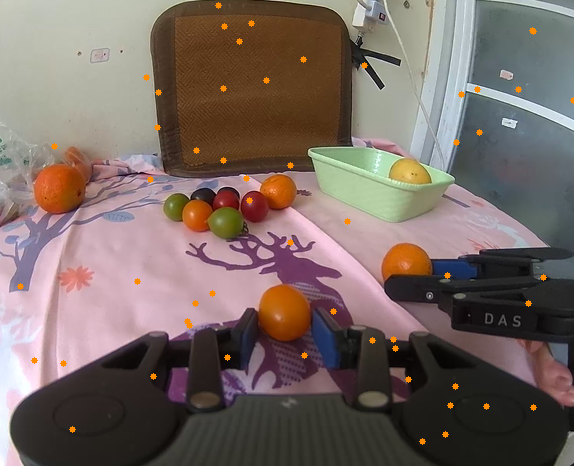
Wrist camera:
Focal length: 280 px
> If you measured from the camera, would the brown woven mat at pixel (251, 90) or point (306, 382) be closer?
point (306, 382)
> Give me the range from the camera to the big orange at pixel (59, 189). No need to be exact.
0.25 m
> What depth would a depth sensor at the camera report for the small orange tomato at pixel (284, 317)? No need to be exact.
0.14 m
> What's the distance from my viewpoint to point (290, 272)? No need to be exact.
0.22 m
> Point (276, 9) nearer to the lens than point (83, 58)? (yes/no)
no
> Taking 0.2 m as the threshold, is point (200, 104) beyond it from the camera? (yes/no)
yes
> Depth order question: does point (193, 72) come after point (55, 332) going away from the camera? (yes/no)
yes
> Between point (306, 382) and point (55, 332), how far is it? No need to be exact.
0.16 m
